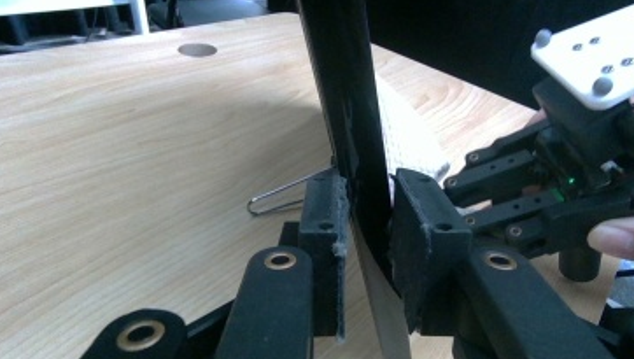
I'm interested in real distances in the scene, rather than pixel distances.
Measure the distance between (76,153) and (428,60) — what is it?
1301mm

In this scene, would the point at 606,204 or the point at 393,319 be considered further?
the point at 606,204

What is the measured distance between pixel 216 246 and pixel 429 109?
1.008 ft

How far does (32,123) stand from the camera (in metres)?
0.344

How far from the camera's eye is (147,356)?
0.175 feet

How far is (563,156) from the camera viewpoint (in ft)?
0.602

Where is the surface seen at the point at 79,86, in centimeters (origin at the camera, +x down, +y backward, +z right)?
(-9.6, -40.5, -24.6)

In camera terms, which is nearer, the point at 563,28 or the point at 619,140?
the point at 619,140

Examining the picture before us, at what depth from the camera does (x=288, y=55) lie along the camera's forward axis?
537 millimetres

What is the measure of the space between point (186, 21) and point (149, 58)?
26.10 inches

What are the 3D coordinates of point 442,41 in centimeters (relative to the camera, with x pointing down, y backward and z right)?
(-48.4, -132.3, 43.9)

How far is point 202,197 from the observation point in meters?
0.289

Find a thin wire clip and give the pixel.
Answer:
(286, 195)

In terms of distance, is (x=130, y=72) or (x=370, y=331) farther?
(x=130, y=72)

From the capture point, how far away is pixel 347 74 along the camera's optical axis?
8.7 centimetres

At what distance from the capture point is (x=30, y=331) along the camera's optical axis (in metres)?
0.197

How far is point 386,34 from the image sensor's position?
1487 millimetres

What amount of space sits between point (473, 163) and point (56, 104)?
14.92 inches
